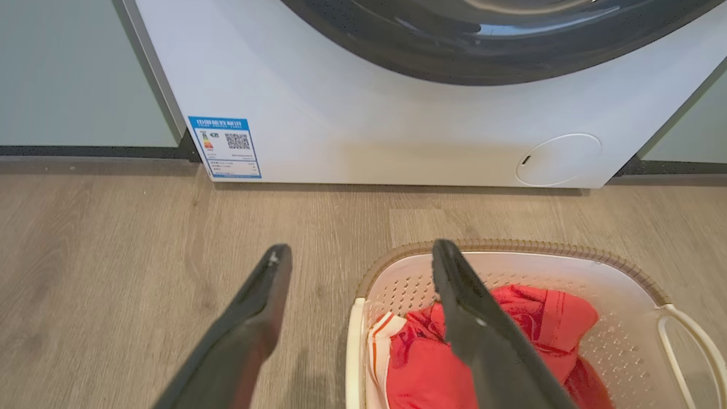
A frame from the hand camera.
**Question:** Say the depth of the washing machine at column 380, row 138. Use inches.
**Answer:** 17.7 in

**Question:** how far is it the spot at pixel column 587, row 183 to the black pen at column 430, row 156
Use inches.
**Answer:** black pen not visible

